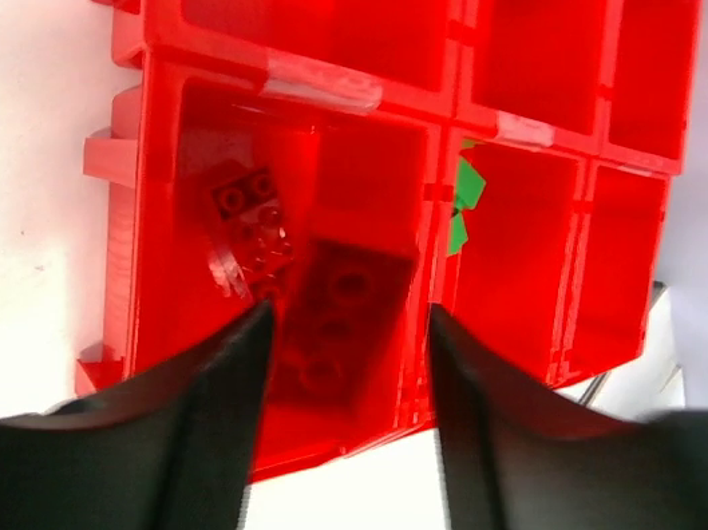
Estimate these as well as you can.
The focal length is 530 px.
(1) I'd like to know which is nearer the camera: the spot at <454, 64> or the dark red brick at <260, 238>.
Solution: the spot at <454, 64>
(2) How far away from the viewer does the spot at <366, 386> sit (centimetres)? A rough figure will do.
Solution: 24 cm
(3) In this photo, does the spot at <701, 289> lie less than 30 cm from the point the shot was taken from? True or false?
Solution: false
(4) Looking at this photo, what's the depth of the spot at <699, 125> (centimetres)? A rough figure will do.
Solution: 42 cm
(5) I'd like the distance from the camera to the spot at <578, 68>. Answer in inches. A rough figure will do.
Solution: 11 in
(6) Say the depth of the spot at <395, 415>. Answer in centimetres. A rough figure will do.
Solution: 23 cm
